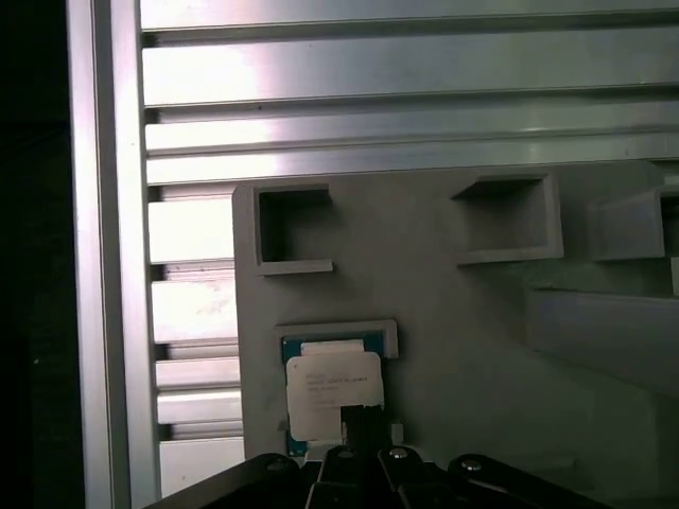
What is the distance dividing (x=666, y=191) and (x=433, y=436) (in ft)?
0.487

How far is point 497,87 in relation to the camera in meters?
0.217

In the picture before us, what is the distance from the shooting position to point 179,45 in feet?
0.710

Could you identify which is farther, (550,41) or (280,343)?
(550,41)

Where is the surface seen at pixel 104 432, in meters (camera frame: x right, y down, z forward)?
(-0.115, 0.086, 0.206)

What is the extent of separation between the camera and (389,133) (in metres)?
0.216

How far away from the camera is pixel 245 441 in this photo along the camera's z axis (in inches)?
7.96

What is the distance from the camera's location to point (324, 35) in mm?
217

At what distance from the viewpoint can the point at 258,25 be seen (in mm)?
216

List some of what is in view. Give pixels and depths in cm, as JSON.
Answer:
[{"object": "cpu", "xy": [332, 391], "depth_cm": 18.9}]

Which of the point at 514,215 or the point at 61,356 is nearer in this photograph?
the point at 514,215

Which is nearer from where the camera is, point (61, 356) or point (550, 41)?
point (550, 41)

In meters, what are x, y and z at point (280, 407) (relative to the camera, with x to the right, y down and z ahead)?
(-0.027, 0.072, 0.203)

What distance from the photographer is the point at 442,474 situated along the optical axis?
0.353ft

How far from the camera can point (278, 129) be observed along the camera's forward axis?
216mm

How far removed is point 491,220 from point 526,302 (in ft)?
0.145

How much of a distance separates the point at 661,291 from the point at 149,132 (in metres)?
0.273

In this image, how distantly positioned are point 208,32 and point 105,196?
100mm
